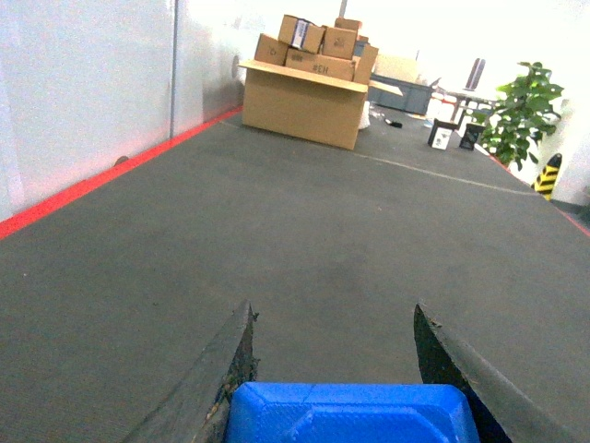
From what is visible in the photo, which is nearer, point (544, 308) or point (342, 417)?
point (342, 417)

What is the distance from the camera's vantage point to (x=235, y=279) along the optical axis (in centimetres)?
59.4

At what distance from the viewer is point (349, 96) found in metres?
1.398

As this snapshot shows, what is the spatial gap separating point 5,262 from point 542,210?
145.9cm

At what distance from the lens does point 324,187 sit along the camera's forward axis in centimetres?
105.1

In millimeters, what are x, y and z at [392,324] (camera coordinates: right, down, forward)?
(136, 141, 567)

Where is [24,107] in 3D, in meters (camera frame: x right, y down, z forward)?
(-0.478, -0.215, 0.628)

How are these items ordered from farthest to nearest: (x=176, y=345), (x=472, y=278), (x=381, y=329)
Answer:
(x=472, y=278)
(x=381, y=329)
(x=176, y=345)

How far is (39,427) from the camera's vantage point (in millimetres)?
340

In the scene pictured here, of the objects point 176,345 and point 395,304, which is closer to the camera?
point 176,345

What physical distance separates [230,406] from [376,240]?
2.508ft

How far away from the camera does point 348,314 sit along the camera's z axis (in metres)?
0.570

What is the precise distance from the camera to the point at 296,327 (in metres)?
0.523

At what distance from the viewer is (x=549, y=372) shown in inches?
21.20

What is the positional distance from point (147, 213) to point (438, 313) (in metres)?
0.571

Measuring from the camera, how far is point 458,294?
68.0cm

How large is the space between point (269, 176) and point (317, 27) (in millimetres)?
599

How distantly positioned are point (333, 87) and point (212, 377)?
1452mm

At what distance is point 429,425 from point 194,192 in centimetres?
85.5

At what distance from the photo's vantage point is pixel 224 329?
0.089 meters

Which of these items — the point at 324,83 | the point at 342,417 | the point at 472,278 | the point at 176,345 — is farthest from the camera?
the point at 324,83

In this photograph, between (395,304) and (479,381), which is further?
(395,304)

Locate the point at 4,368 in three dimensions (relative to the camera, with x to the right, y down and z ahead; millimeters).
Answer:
(-313, 143, 385)
